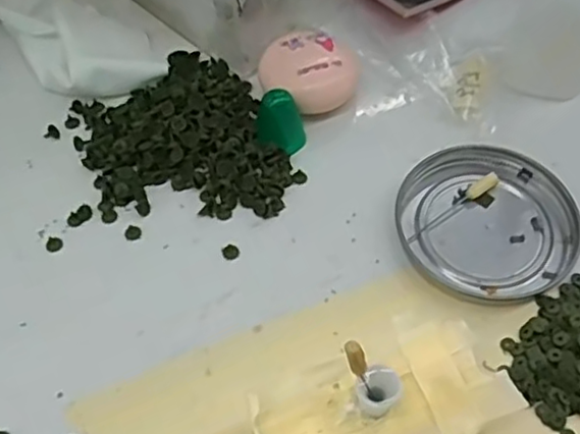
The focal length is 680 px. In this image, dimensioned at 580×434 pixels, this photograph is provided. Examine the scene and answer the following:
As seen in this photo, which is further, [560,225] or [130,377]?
[560,225]

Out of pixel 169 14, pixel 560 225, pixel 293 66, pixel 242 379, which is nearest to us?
pixel 242 379

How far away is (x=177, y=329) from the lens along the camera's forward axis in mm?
281

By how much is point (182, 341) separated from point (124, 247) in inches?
2.12

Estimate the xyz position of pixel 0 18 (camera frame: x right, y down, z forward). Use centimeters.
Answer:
(-15.5, -10.6, 37.3)

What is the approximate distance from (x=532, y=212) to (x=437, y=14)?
0.429ft

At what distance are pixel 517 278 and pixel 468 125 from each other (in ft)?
0.269

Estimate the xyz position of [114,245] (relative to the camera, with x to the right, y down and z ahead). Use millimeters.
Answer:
(-77, 12, 303)

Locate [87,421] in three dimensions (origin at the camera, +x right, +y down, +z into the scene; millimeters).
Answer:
(-77, 78, 259)

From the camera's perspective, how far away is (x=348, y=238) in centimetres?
30.2

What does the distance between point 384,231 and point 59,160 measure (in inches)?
6.21

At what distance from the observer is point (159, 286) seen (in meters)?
0.292

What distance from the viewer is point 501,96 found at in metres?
0.341

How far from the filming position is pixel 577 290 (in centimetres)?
28.2

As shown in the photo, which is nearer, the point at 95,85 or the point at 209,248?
the point at 209,248

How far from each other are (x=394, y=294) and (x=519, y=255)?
5.9 cm

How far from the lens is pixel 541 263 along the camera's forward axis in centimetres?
29.1

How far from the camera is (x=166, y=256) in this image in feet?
0.983

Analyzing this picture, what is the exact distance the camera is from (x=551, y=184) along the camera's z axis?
1.011 feet

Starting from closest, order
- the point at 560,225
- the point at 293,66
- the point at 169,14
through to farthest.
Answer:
the point at 560,225
the point at 293,66
the point at 169,14

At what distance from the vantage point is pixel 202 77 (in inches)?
13.70

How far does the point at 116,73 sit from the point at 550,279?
0.227 metres

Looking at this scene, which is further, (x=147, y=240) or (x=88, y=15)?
(x=88, y=15)
